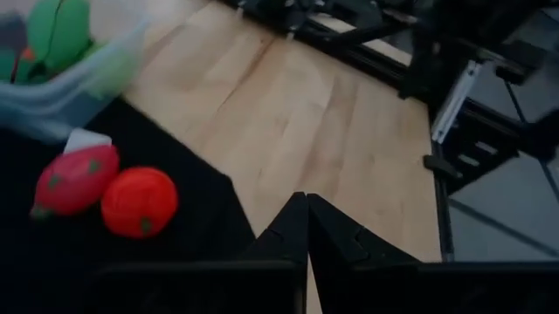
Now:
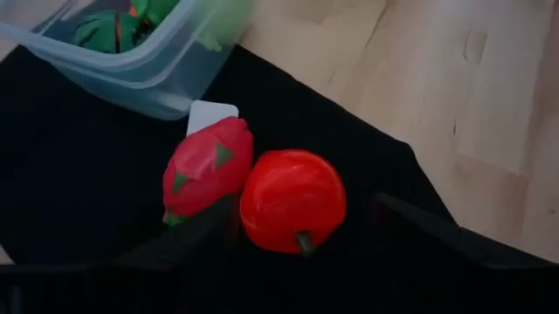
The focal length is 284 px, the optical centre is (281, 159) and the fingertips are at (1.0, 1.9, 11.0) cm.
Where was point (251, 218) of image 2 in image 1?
[108, 208]
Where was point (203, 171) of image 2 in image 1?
[74, 177]
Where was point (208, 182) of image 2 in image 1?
[77, 185]
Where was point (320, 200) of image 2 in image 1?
[158, 199]
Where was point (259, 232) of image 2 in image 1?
[113, 218]
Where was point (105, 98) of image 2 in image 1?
out of view
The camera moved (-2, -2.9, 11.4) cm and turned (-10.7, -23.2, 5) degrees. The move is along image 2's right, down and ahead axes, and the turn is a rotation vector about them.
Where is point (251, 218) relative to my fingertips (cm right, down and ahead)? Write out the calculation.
Match in image 1: (108, 208)
Lens distortion: small
With the camera's turn undone = (108, 208) rotated by (10.7, 23.2, -5) degrees = (244, 159)
Parallax in y = 159 - 218 = -59 px
Pixels from centre = 159 - 159 = 0 px
Depth = (focal length × move down - pixels from centre × move ahead) / parallax = (284 × (-2.9) - 0 × 11.4) / (-59) = (-823.6 - 0) / (-59) = -823.6 / (-59) = 14.0 cm
Right of the camera = (x - centre x) × depth / focal length = (251 - 281) × 14.0 / 284 = -1.5 cm
Down from the camera = (y - centre y) × depth / focal length = (218 - 159) × 14.0 / 284 = 2.9 cm
From the fingertips = (right, down, depth) - fingertips = (-1.5, 2.9, 14.0) - (1.0, 1.9, 11.0) = (-2.5, 1.0, 3.0) cm
Between the fingers? no
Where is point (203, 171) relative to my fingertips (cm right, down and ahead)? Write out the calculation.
Match in image 1: (74, 177)
Lens distortion: small
With the camera's turn undone = (74, 177) rotated by (10.7, 23.2, -5) degrees = (216, 135)
Parallax in y = 135 - 171 = -36 px
Pixels from centre = 135 - 159 = -24 px
Depth = (focal length × move down - pixels from centre × move ahead) / parallax = (284 × (-2.9) - (-24) × 11.4) / (-36) = (-823.6 - (-273.6)) / (-36) = -550 / (-36) = 15.3 cm
Right of the camera = (x - centre x) × depth / focal length = (203 - 281) × 15.3 / 284 = -4.2 cm
Down from the camera = (y - centre y) × depth / focal length = (171 - 159) × 15.3 / 284 = 0.6 cm
From the fingertips = (right, down, depth) - fingertips = (-4.2, 0.6, 15.3) - (1.0, 1.9, 11.0) = (-5.2, -1.3, 4.3) cm
Between the fingers? no
